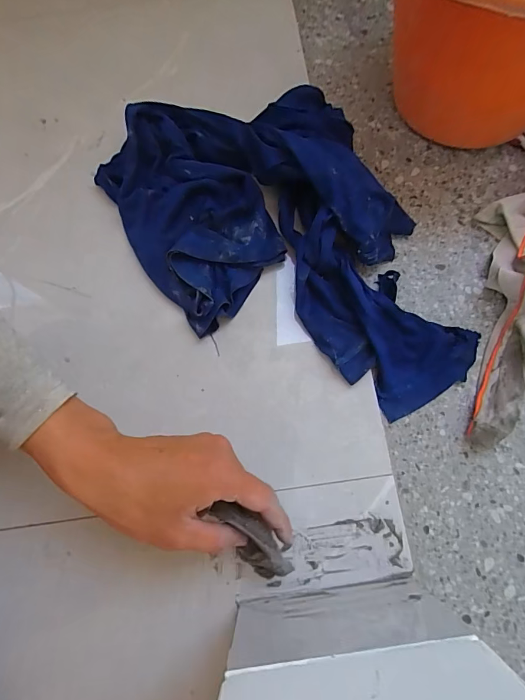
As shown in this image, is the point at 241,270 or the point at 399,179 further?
the point at 399,179

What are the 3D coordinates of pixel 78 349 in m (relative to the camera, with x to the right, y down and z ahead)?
(-0.181, -0.001, 0.374)

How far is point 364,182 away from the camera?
34.8cm

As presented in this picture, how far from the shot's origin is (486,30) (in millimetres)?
290

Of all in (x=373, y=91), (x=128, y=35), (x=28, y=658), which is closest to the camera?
(x=28, y=658)

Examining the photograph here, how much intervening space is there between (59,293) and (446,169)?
439 mm

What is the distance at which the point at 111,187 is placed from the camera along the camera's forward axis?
1.316ft

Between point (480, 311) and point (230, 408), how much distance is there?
0.265 metres

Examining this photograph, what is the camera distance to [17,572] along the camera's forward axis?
324 mm

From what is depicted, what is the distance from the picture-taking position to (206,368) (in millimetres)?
366

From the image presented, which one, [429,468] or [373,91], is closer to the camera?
[429,468]

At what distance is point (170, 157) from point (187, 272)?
12.0cm

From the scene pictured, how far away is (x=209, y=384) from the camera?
0.361m

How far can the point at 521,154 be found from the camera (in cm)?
42.2

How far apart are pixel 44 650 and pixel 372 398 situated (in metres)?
0.346

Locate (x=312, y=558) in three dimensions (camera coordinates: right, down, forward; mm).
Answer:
(43, 176, 321)

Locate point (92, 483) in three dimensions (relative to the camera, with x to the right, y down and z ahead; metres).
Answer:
(-0.109, 0.085, 0.243)

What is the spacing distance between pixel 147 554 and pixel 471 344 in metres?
0.348

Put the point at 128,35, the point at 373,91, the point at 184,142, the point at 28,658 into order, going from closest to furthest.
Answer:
the point at 28,658
the point at 184,142
the point at 373,91
the point at 128,35

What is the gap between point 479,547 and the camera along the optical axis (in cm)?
32.6

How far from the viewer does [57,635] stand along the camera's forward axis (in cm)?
31.4

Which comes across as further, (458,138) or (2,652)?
(458,138)

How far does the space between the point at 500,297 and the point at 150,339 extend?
1.154ft
